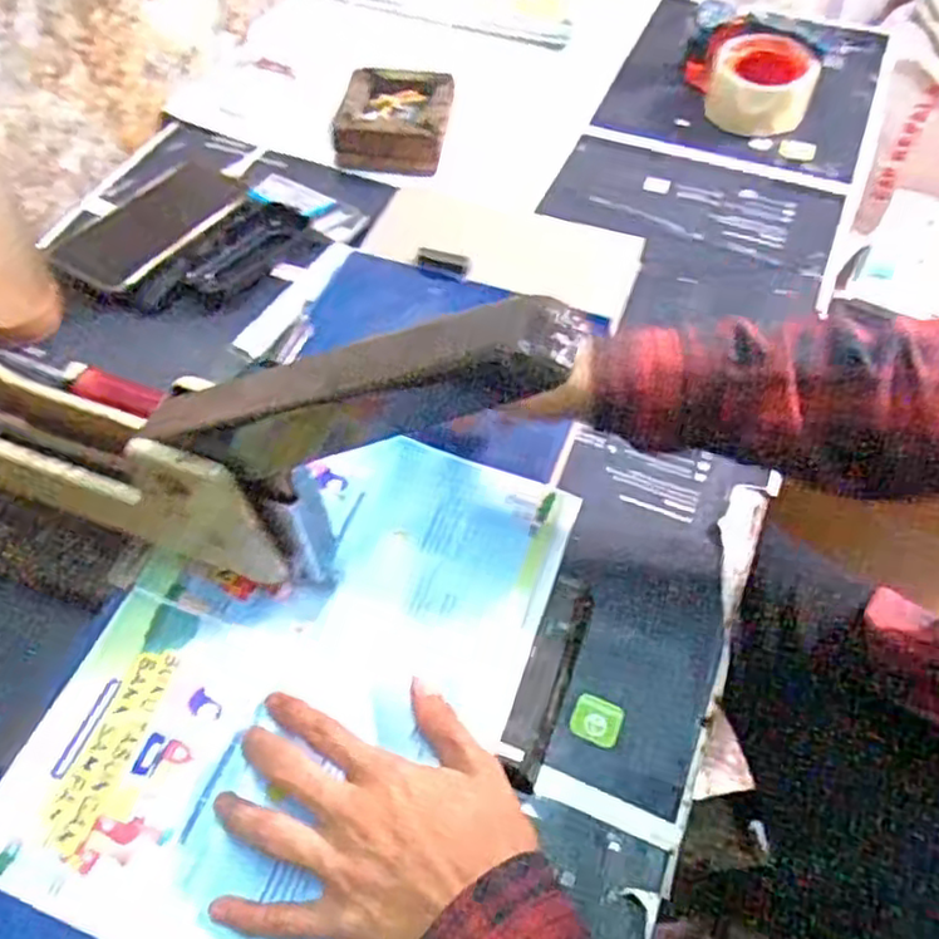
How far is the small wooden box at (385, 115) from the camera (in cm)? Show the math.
Edges: (331, 122), (448, 121)
True size: about 10.5 cm
Size in pixels = sqrt((448 - 331)^2 + (122 - 121)^2) = 117 px
Focal length: about 800 px
Depth = focal length * true size / size in pixels = 800 * 10.5 / 117 = 71.8 cm
